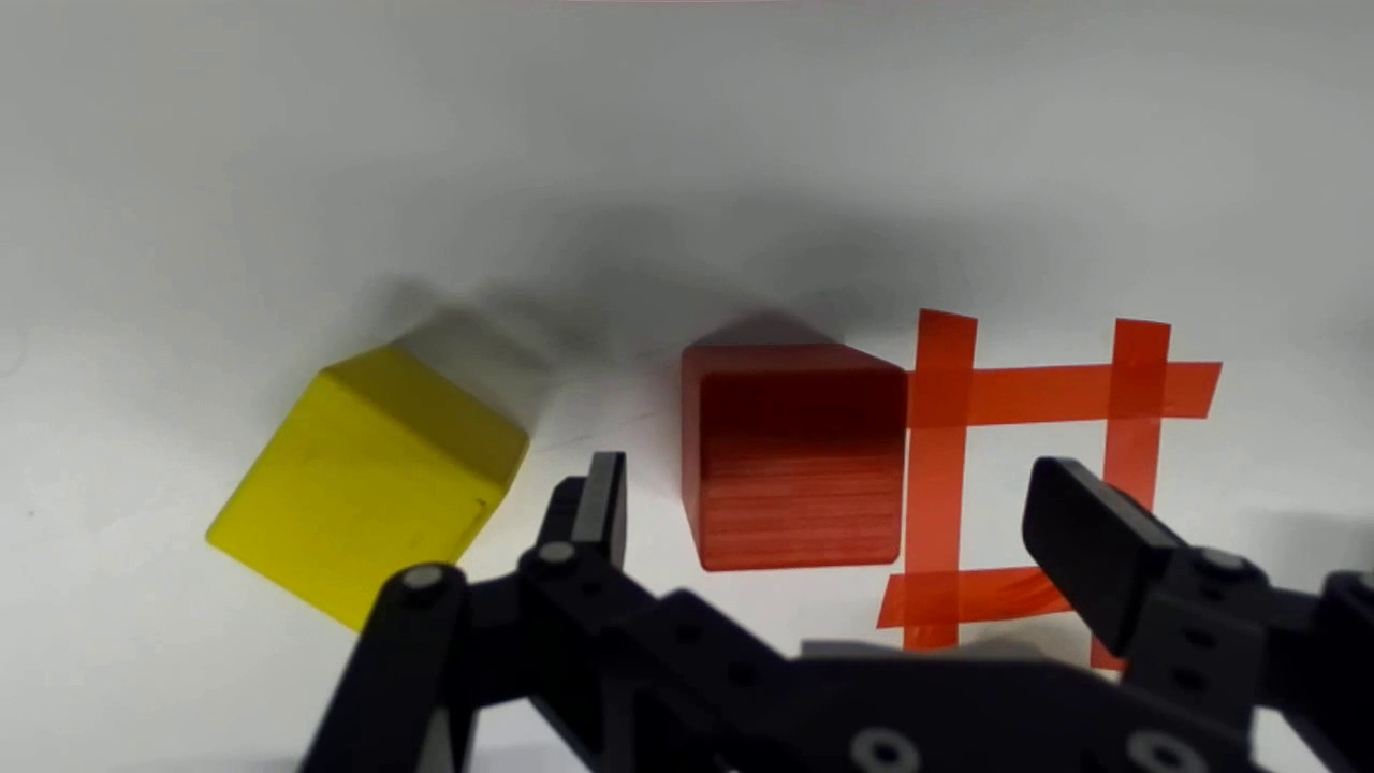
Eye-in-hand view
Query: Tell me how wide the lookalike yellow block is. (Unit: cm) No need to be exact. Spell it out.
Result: five centimetres
